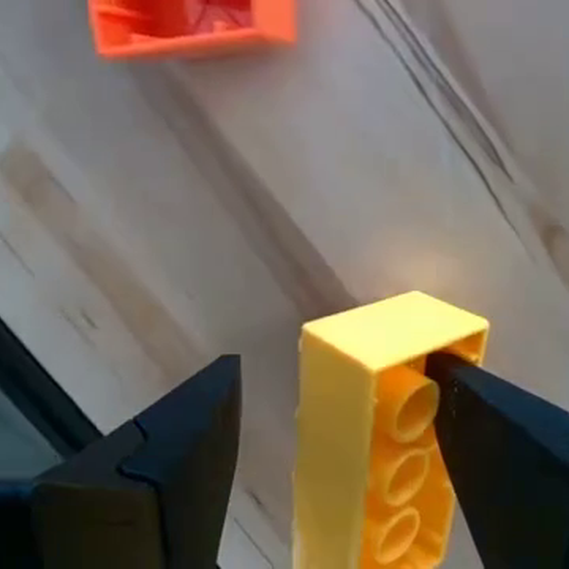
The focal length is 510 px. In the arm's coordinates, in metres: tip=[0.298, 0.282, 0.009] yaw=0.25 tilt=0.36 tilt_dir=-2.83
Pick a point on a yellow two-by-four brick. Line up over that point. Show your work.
Yellow two-by-four brick: pixel (388, 418)
Where the gripper would land: (343, 371)
Error right in the image ≈ 0.013 m
Error up in the image ≈ 0.002 m
Image right, in the arm's axes = (cos(yaw), sin(yaw)) = (cos(0.25), sin(0.25)) = (0.969, 0.247)
Image up, in the arm's axes = (-sin(yaw), cos(yaw)) = (-0.247, 0.969)
Move = error right × image right + error up × image up = 0.013 × (0.969, 0.247) + 0.002 × (-0.247, 0.969) = (0.012, 0.005) m
New position = tip + move = (0.298, 0.282) + (0.012, 0.005) = (0.310, 0.287) m
Distance to move = √(0.012² + 0.005²) = 0.013 m
Lined up to begin with (within 0.02 m)? 0.013 < 0.02, so yes
